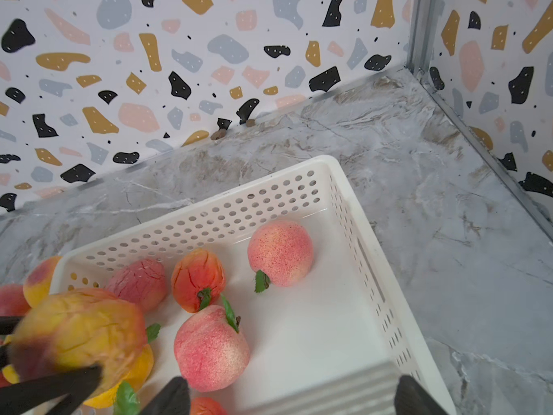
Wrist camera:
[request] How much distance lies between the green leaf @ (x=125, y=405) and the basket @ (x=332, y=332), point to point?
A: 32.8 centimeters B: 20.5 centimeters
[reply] B
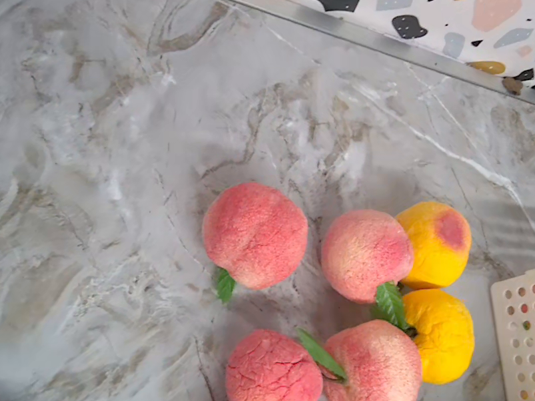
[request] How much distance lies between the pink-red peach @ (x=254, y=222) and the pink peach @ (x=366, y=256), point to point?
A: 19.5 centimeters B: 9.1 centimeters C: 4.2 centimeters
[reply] B
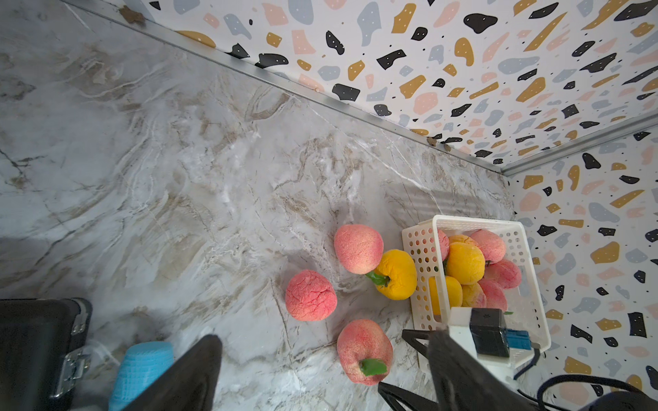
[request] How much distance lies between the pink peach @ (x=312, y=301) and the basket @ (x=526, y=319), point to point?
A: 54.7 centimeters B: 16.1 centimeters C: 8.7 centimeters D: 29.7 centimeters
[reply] A
